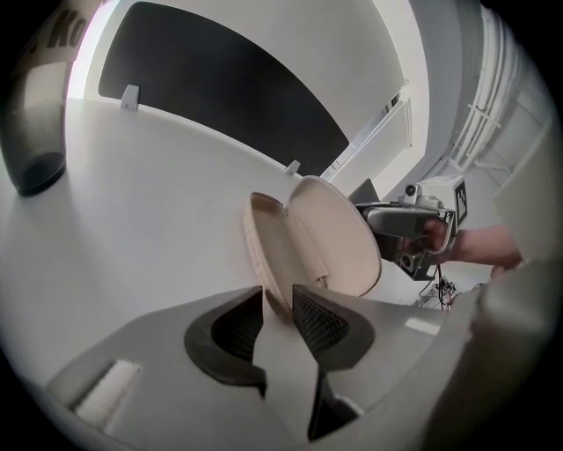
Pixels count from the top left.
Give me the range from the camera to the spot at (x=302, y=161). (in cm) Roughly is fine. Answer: 49
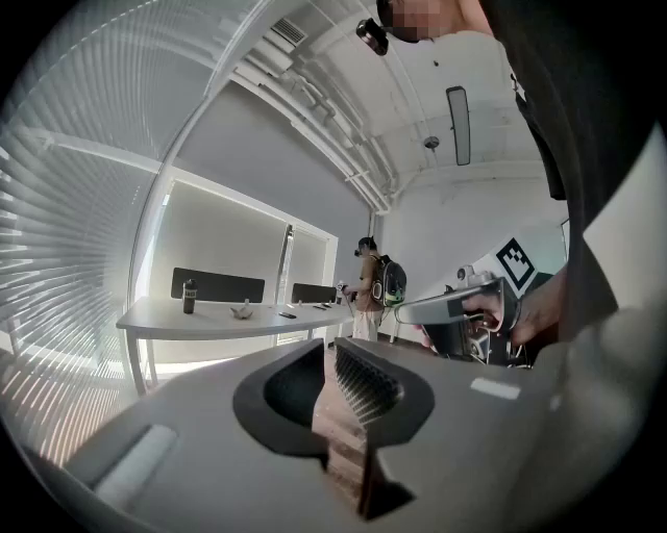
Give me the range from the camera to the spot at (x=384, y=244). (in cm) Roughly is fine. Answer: 343
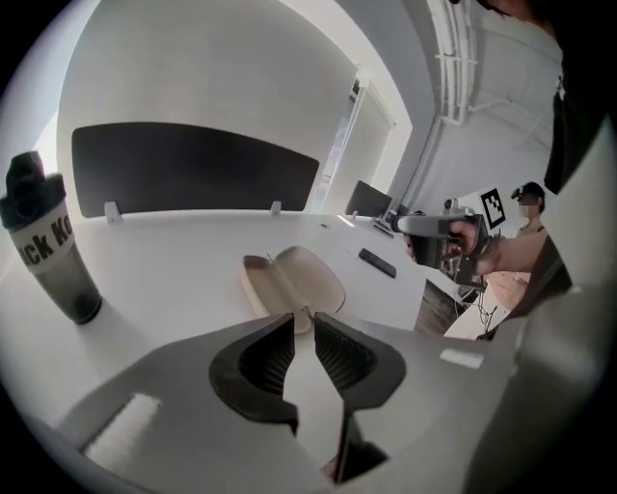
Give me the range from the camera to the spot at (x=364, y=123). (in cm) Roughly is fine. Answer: 87
